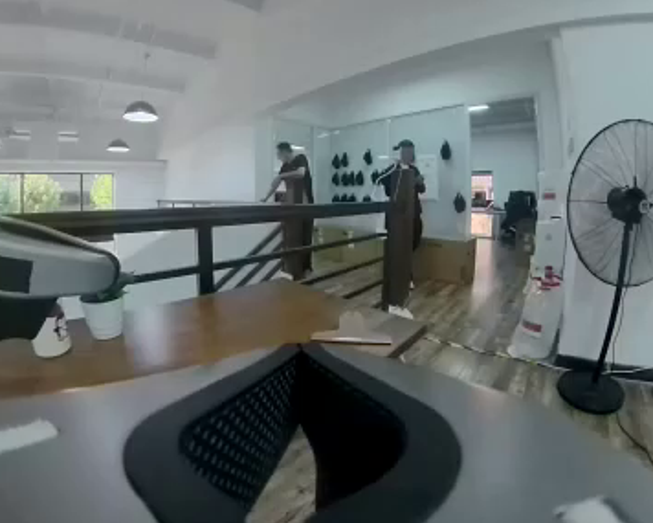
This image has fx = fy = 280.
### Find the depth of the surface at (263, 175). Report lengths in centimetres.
~374.7 cm

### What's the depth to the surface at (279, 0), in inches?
~96.0 in

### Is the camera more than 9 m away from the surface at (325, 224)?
No

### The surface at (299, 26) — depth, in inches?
~91.4 in

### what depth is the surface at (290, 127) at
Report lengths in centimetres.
~409.6 cm

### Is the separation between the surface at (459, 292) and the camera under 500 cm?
Yes

